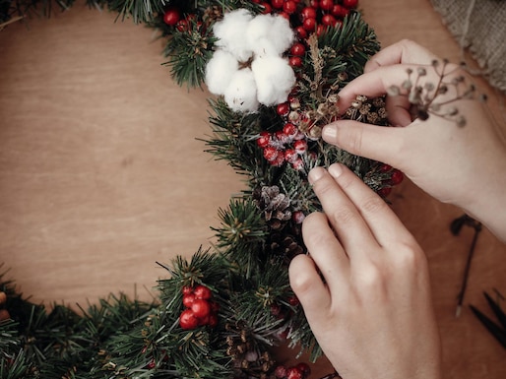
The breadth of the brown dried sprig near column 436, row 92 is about 0.033 metres.
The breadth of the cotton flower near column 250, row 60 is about 0.061 metres.
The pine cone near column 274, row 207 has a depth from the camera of 0.537 metres.
